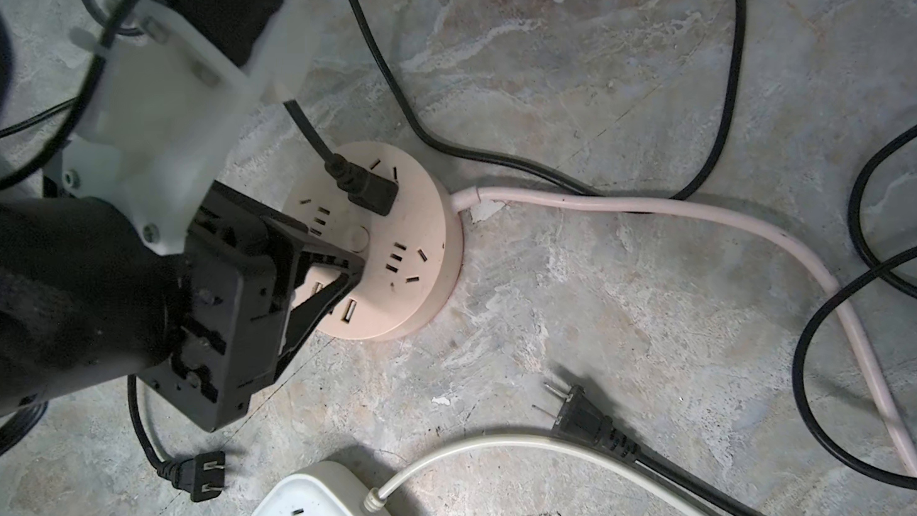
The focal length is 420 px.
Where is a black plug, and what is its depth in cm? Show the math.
Location: (370, 190)
Endpoints: (325, 168), (393, 203)
Size in pixels = sqrt((393 - 325)^2 + (203 - 168)^2) = 76 px
Actual size: about 4.0 cm
Depth = focal length * actual size / size in pixels = 420 * 4.0 / 76 = 22.1 cm
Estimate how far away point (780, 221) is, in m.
0.226
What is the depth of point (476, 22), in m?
0.270
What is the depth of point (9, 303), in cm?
10.6
